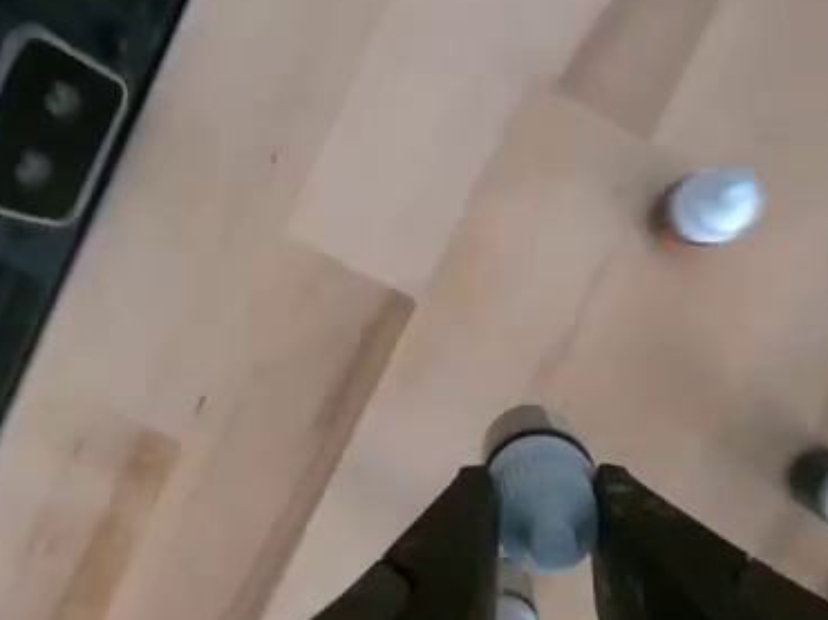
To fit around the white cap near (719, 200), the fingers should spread 0.022 metres.
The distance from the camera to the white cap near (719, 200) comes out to 0.167 metres.
